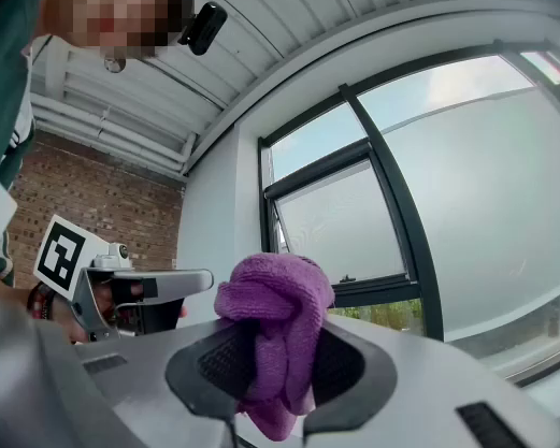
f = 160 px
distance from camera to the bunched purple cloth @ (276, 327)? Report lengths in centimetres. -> It's roughly 8.0 cm from the lens.
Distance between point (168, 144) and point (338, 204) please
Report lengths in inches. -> Straight line: 78.4 in.
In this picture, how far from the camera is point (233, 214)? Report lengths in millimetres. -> About 1035 mm from the camera.
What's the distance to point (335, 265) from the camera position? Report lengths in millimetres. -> Depth: 1050 mm.
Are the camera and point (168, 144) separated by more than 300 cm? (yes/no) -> no
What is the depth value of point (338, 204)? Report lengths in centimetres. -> I'd say 106.6 cm.
